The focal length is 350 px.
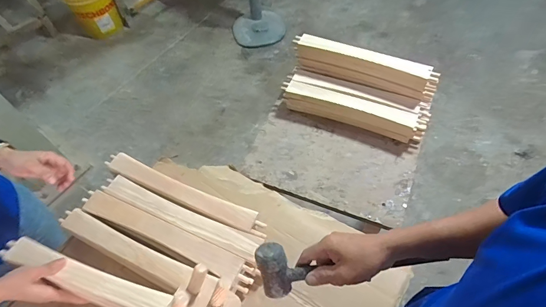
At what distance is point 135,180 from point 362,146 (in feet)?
1.99

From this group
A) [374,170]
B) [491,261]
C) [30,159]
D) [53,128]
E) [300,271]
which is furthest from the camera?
[53,128]

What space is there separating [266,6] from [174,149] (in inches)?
49.64

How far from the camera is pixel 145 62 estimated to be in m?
2.22

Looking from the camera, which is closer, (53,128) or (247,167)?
(247,167)

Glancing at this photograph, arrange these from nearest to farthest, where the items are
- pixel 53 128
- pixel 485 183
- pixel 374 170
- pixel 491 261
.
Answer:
pixel 491 261 < pixel 374 170 < pixel 485 183 < pixel 53 128

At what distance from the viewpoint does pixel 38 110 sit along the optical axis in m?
2.07

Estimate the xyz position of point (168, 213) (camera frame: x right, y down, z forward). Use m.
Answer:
(-0.216, 0.123, 0.716)

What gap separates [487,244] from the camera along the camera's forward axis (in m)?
0.29

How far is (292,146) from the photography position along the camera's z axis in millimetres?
1018

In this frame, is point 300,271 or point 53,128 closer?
point 300,271

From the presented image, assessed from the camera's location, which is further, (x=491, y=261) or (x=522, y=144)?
(x=522, y=144)

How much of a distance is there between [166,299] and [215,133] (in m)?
1.33

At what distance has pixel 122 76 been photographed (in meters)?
2.03

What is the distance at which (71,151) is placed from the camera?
72.99 inches

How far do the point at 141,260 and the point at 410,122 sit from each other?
29.06 inches

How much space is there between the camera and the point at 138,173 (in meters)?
0.77

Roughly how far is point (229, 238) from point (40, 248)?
0.35 meters

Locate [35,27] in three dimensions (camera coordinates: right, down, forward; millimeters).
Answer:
(-1608, -853, 2354)

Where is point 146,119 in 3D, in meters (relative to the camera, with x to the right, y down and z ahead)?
(-0.729, -0.195, 2.002)

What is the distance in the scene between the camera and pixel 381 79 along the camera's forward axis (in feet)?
3.17

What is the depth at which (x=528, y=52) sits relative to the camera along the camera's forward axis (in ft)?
6.71

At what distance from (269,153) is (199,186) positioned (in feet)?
0.90
